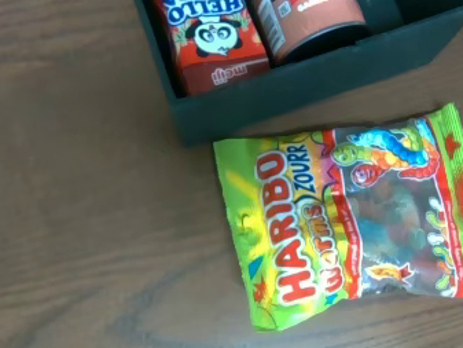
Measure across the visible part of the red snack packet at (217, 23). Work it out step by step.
Actual size ≈ 5.6 cm
Edges: (171, 39), (249, 13)
Size in the image = √((249 − 171)² + (39 − 13)²) = 82 px
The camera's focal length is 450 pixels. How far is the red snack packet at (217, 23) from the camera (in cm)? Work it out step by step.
Depth = focal length × actual size / size in the image = 450 × 5.6 / 82 = 30.7 cm
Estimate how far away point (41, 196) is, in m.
0.339
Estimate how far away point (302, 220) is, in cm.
29.9
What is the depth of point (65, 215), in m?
0.337
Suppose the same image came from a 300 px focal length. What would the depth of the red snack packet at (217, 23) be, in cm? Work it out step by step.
Depth = focal length × actual size / size in the image = 300 × 5.6 / 82 = 20.5 cm
